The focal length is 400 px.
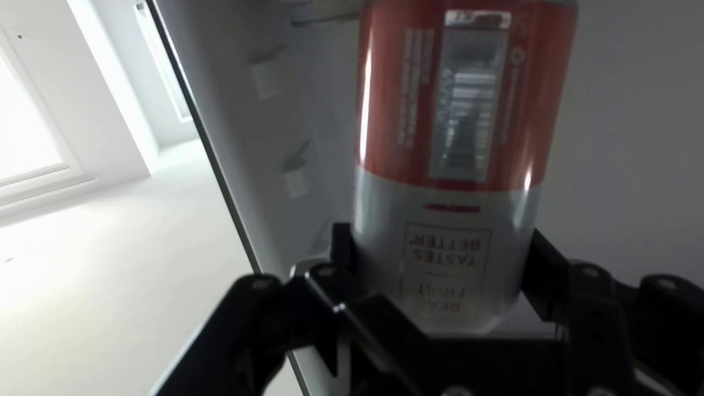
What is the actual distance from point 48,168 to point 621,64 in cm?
471.6

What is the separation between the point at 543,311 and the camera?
0.136m

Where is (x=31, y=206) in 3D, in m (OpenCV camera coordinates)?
(-3.141, 0.072, 3.911)

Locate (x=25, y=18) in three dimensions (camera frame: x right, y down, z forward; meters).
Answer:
(-2.512, -1.376, 3.076)

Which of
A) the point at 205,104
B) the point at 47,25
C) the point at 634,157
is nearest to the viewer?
the point at 205,104

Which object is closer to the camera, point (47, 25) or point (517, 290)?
point (517, 290)

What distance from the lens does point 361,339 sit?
0.294 ft

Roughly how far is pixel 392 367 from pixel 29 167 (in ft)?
15.807

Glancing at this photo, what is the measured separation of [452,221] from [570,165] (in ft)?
0.604

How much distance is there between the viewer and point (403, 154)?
0.118 meters

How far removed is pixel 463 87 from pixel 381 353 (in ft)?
0.232

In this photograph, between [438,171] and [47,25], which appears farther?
[47,25]

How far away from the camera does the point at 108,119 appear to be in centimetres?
367.5

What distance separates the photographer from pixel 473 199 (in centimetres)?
11.8

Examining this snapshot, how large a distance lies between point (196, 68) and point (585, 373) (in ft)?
0.579

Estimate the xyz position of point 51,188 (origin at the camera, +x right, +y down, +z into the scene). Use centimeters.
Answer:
(-294.6, -10.4, 391.3)

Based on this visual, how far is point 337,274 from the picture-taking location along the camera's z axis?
12.0 cm

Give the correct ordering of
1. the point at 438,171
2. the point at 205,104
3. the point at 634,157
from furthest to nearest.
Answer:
the point at 634,157 → the point at 205,104 → the point at 438,171

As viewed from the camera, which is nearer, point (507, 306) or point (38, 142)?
point (507, 306)

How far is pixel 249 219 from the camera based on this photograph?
21.2 centimetres

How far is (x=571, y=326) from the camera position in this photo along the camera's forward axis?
0.091 metres

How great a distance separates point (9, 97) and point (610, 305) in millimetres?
4510

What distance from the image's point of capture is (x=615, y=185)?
0.873 feet
